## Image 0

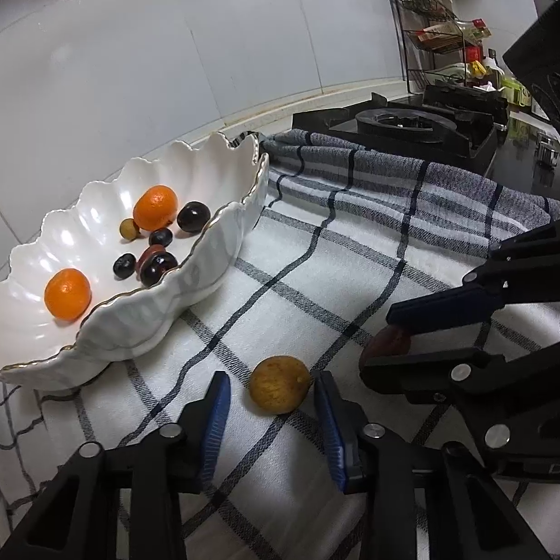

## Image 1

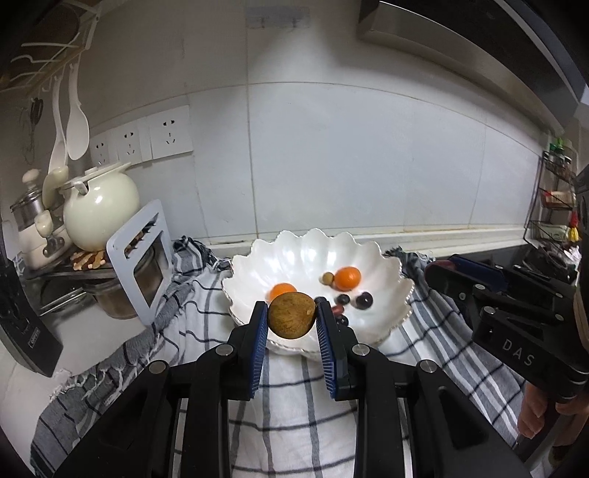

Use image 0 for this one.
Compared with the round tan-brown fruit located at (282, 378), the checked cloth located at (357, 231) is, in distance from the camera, farther.
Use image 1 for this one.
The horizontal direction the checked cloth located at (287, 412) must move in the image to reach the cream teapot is left.
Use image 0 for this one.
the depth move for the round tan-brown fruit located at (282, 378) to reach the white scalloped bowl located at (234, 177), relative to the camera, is farther
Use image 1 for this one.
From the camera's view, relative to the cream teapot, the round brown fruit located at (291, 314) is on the right.
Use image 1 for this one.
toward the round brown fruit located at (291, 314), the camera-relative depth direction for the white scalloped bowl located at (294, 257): closer
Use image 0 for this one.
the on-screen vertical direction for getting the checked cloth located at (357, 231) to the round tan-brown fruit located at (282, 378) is down
